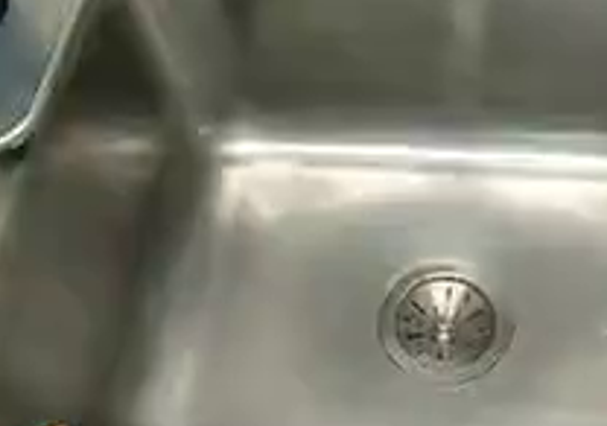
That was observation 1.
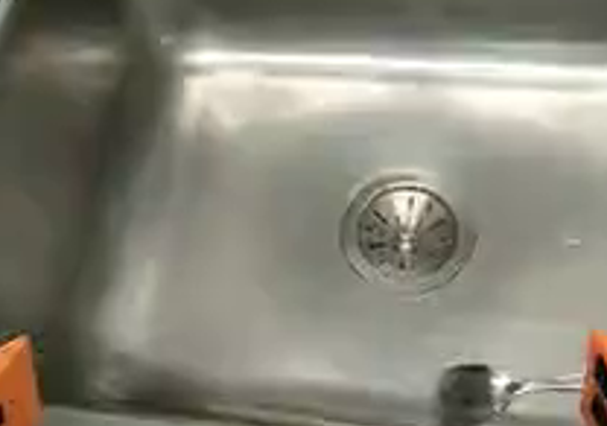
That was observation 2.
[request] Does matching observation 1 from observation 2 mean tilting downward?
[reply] no
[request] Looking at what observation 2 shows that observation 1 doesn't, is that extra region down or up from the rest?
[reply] down
